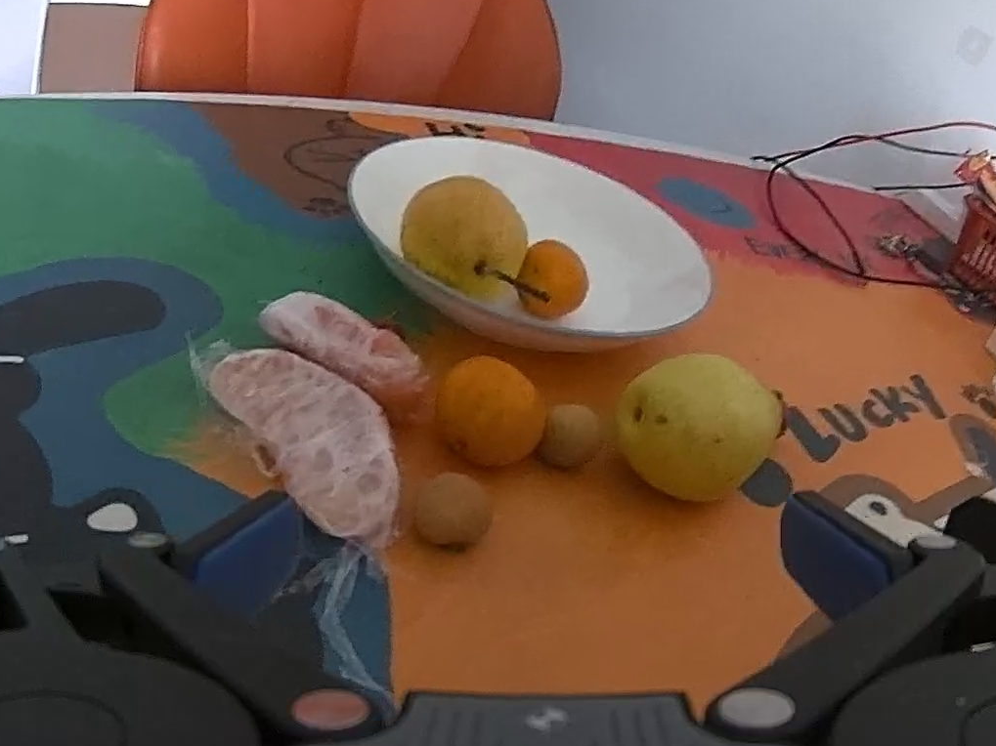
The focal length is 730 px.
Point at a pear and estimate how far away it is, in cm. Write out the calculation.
Pixel: (462, 231)
Edges: (410, 201), (520, 263)
Apparent span = √((520 - 410)² + (263 - 201)²) = 126 px
Physical span ≈ 6.0 cm
Distance from the camera = focal length · physical span / apparent span = 730 · 6.0 / 126 = 34.8 cm
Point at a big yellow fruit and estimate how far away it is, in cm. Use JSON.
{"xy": [696, 421], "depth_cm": 26.8}
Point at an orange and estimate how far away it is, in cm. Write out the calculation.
Pixel: (490, 416)
Edges: (448, 372), (529, 453)
Apparent span = √((529 - 448)² + (453 - 372)²) = 115 px
Physical span ≈ 4.4 cm
Distance from the camera = focal length · physical span / apparent span = 730 · 4.4 / 115 = 27.9 cm
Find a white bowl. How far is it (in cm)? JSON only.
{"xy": [647, 270], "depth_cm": 42.6}
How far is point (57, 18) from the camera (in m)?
1.373
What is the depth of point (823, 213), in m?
0.717
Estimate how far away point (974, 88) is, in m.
0.907
